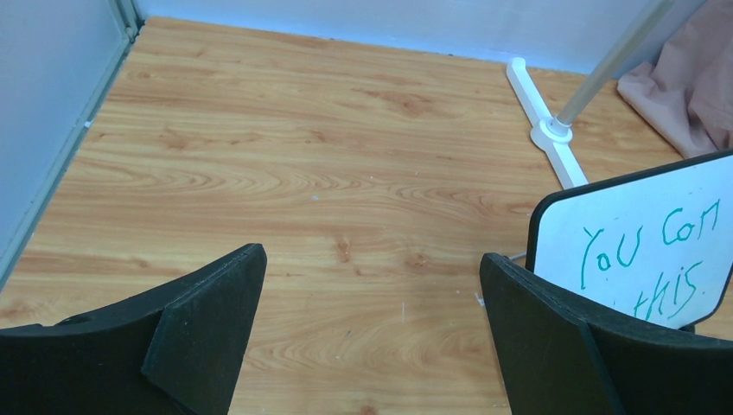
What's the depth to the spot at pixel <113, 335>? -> 6.4 centimetres
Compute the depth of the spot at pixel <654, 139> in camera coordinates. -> 65.9 centimetres
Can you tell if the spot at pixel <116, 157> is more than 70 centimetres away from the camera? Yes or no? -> No
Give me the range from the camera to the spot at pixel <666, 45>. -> 70.9 centimetres
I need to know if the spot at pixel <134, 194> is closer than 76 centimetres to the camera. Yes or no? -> Yes
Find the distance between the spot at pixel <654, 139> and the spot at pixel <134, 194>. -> 81.9 centimetres
